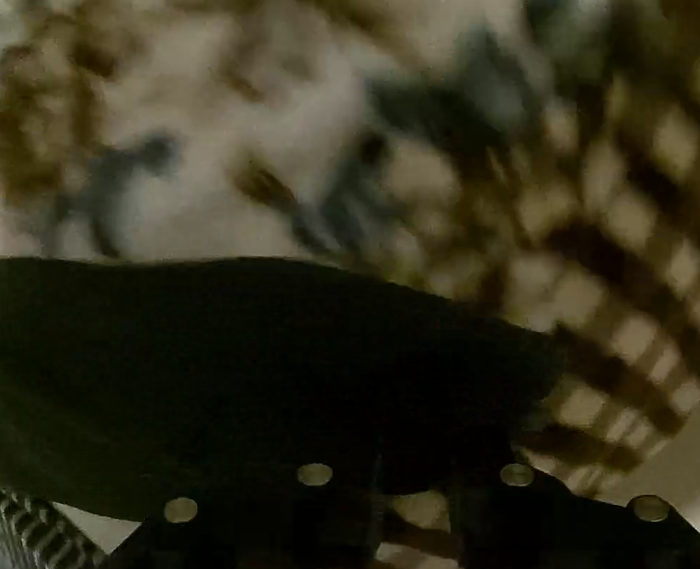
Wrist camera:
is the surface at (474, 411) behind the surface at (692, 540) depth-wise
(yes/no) Yes.
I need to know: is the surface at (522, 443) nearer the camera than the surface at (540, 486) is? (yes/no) No.
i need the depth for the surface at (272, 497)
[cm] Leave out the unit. 7.6
